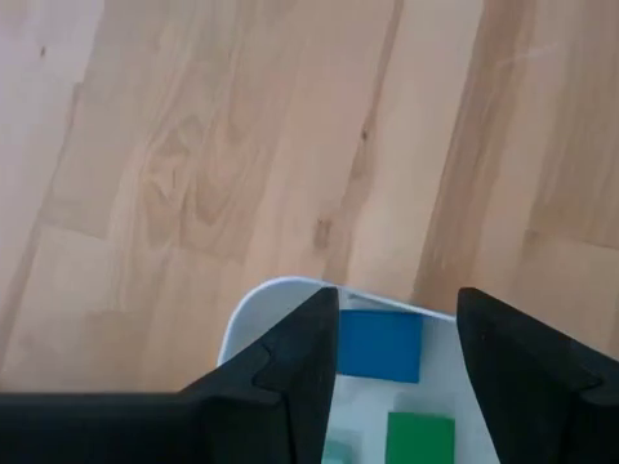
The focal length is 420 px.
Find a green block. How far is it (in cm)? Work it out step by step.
Position in the image: (419, 433)
Edge pixels: (387, 438), (454, 438)
Size in pixels = 454 - 387 = 67 px
Real size ≈ 3.2 cm
Depth = focal length · real size / size in pixels = 420 · 3.2 / 67 = 20.1 cm
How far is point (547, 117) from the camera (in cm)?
20.8
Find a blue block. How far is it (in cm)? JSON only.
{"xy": [379, 347], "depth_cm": 19.4}
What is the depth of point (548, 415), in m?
0.06
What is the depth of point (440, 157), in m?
0.22
